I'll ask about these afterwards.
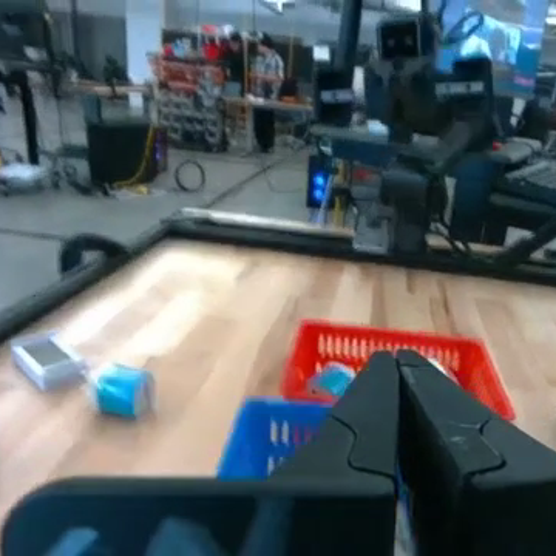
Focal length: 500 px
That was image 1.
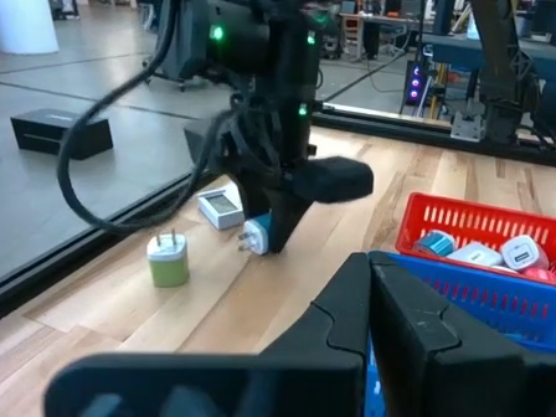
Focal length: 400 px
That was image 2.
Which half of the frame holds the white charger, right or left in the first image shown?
left
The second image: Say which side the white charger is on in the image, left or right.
right
